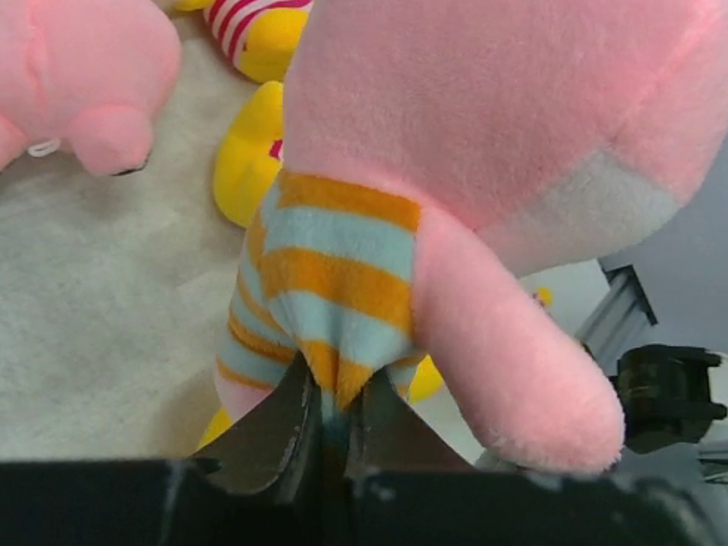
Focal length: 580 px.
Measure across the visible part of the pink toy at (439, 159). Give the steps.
Real size ~ 8.1 cm
Opposite edges: (285, 120), (669, 218)
Size in pixels = sqrt((669 - 285)**2 + (218 - 120)**2) = 396 px
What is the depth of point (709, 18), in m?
0.095
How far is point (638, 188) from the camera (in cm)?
10.8
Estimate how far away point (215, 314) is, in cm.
37.1
